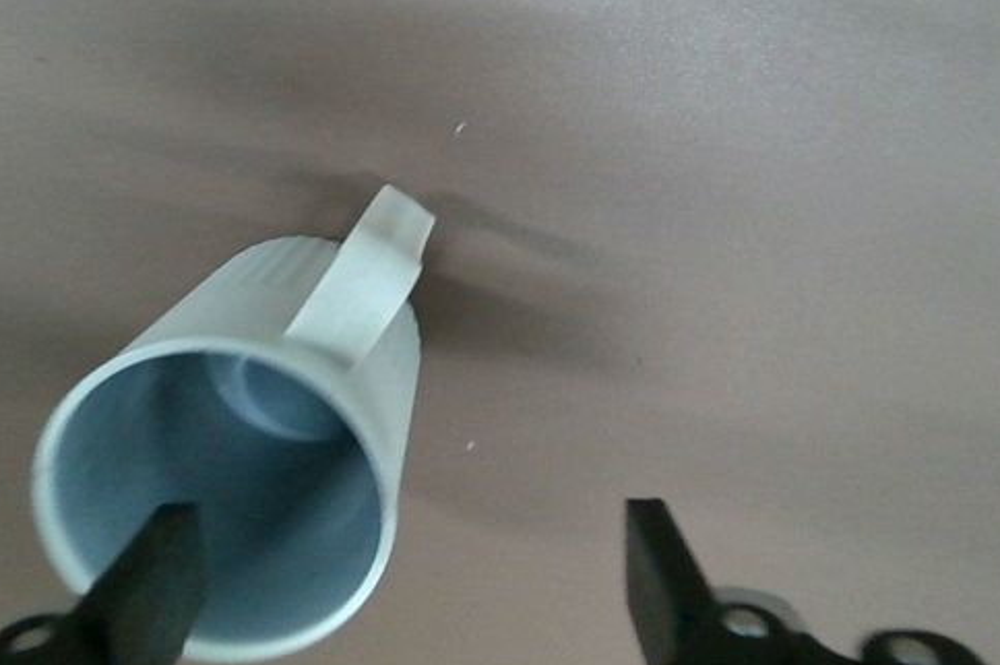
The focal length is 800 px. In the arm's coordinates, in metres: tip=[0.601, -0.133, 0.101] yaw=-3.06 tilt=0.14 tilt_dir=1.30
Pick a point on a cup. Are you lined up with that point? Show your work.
Cup: pixel (259, 405)
Going straight down, the gripper lands at: (448, 324)
Offset right in the image ≈ -0.067 m
Offset up in the image ≈ -0.029 m
Image right, in the arm's axes = (cos(yaw), sin(yaw)) = (cos(-3.06), sin(-3.06)) = (-0.997, -0.082)
Image up, in the arm's axes = (-sin(yaw), cos(yaw)) = (0.082, -0.997)
Move = offset right × image right + offset up × image up = -0.067 × (-0.997, -0.082) + (-0.029) × (0.082, -0.997) = (0.064, 0.034) m
Target = tip + move = (0.601, -0.133) + (0.064, 0.034) = (0.665, -0.099) m
Distance to move = √(0.064² + 0.034²) = 0.072 m
Lined up (within 0.02 m)? 0.072 ≥ 0.02, so no
